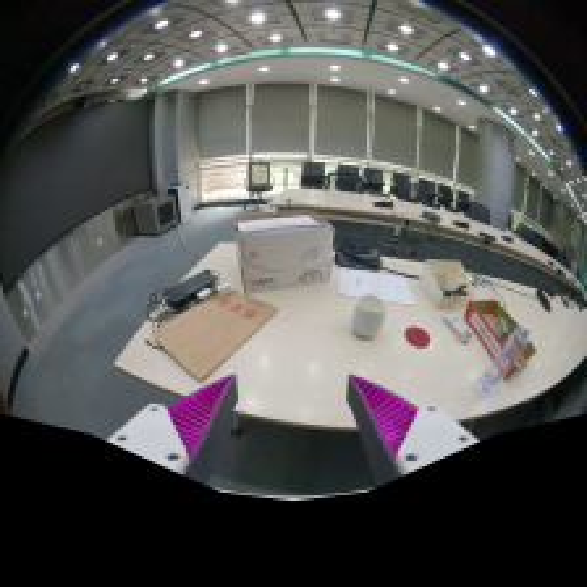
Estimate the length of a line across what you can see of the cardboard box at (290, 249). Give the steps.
Physical span ~ 31.9 cm
Edge pixels: (238, 254), (332, 245)
Apparent span = sqrt((332 - 238)**2 + (254 - 245)**2) = 94 px
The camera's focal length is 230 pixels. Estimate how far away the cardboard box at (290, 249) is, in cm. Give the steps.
Depth = focal length * physical span / apparent span = 230 * 31.9 / 94 = 78.1 cm
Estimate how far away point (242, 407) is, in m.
0.45
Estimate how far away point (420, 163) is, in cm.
453.8
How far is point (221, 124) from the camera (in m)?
3.96
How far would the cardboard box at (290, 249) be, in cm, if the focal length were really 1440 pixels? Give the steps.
Depth = focal length * physical span / apparent span = 1440 * 31.9 / 94 = 488.7 cm
